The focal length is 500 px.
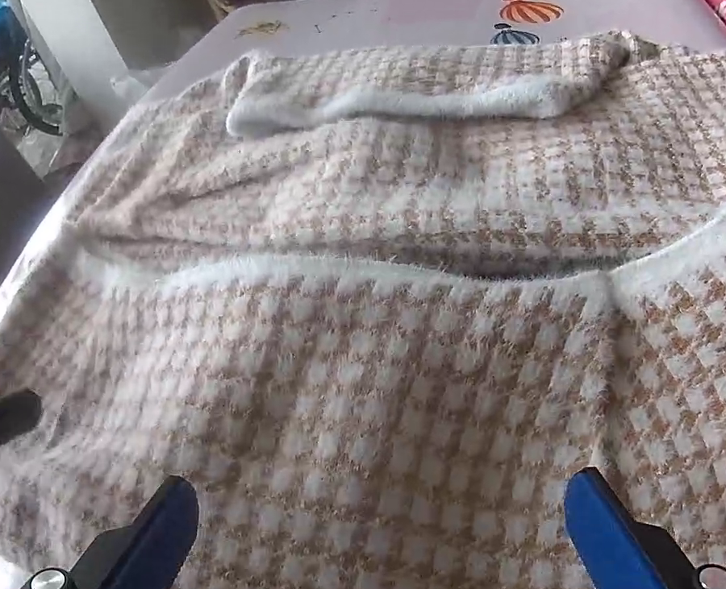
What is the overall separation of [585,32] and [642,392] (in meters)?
0.339

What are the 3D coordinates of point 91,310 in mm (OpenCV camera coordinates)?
(-149, 6, 245)

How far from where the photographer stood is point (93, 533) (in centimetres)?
14.9

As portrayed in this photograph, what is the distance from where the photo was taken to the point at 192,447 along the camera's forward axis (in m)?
0.156

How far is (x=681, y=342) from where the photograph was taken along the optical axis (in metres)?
0.146

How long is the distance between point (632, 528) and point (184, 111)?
0.385 metres

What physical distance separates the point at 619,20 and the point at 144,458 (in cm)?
46.1

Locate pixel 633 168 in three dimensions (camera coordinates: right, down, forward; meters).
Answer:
(0.122, -0.061, 0.199)

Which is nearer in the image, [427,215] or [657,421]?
[657,421]

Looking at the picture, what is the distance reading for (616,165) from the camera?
0.201 meters

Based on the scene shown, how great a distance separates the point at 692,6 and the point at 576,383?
0.404m

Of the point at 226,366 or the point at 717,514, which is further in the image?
the point at 226,366

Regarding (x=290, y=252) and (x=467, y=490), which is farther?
(x=290, y=252)

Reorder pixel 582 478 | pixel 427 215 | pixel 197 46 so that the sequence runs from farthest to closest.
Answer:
pixel 197 46 > pixel 427 215 > pixel 582 478

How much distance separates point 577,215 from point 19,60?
2.065 meters

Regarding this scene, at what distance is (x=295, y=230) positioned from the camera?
0.211 m

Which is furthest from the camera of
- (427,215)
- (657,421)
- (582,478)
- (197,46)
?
(197,46)

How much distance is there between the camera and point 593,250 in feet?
0.557

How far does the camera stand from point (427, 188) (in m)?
0.213

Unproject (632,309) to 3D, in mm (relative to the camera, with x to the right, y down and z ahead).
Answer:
(96, 4, 160)

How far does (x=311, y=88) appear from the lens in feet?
0.978

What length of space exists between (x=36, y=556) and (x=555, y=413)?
0.728ft

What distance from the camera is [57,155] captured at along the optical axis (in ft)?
5.077
